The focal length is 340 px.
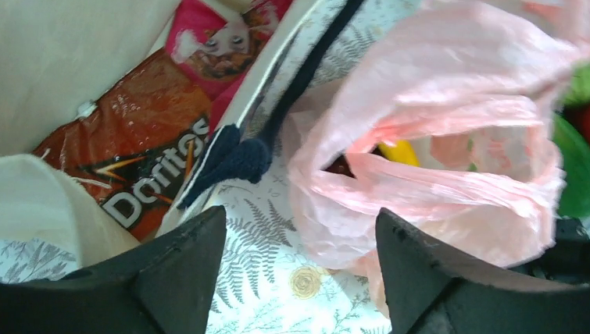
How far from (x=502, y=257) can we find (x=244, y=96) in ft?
0.676

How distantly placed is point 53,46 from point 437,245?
0.290 meters

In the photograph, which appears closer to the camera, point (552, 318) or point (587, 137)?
point (552, 318)

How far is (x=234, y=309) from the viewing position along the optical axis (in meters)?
0.359

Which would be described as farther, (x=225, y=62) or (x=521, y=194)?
(x=225, y=62)

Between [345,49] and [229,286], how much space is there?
0.338 m

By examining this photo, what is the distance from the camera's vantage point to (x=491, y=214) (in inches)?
8.63

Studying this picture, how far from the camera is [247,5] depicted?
1.328ft

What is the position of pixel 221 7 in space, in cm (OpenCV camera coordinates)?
(-8.7, -19.0, 40.3)

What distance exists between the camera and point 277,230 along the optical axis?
38.9 cm

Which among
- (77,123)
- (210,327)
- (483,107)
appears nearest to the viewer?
(483,107)

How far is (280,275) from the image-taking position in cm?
38.1

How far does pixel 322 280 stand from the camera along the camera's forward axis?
1.297 feet

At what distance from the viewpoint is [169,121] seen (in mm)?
324

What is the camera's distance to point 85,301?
55 millimetres

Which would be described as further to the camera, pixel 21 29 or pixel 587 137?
pixel 587 137

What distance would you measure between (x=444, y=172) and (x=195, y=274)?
14.8 centimetres

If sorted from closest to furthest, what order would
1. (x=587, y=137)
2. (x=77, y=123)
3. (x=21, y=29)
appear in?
(x=21, y=29)
(x=77, y=123)
(x=587, y=137)

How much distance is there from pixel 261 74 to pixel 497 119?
0.142m

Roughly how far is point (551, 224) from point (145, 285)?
0.797 ft

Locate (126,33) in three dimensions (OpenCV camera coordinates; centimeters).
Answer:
(-16.3, -13.0, 32.9)

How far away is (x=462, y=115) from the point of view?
0.635 feet

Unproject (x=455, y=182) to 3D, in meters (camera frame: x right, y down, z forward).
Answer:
(0.092, 0.009, 0.189)
